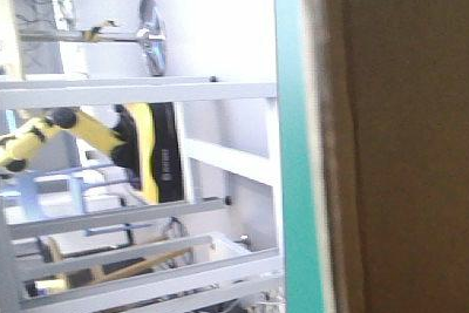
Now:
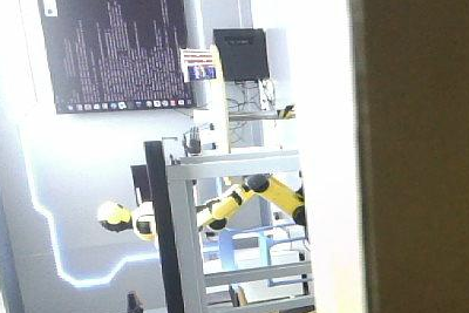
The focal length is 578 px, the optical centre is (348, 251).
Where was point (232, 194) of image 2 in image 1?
[32, 129]
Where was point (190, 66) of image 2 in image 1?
out of view
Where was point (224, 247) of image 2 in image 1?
[25, 192]
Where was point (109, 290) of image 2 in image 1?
out of view
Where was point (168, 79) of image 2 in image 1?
out of view
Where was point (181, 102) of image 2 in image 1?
out of view
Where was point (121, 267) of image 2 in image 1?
out of view
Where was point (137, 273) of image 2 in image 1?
out of view
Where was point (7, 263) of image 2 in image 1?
out of view
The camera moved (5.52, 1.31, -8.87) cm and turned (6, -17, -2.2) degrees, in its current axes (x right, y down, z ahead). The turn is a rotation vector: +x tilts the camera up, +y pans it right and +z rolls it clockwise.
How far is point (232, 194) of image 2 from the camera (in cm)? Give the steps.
In image 1: (32, 129)
Lens distortion: too large to triangulate
Estimated depth ≈ 497.7 cm
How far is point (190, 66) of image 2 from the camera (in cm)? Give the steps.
In image 1: out of view, so can't triangulate
Estimated depth ≈ 530.1 cm
